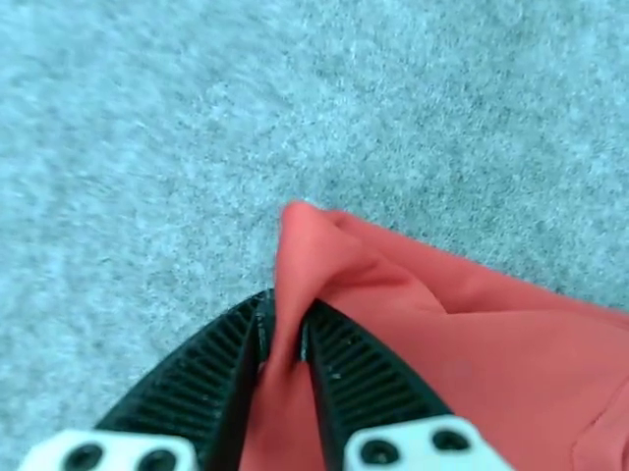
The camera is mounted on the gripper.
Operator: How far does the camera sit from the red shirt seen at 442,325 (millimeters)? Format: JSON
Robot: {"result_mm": 141}
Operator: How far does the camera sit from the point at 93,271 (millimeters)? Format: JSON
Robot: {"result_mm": 127}
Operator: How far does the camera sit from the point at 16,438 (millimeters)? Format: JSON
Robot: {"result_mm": 130}
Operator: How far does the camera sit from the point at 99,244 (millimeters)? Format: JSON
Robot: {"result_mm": 127}
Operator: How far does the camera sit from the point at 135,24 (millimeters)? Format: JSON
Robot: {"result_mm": 120}
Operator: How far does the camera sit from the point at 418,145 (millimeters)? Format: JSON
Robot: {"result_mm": 139}
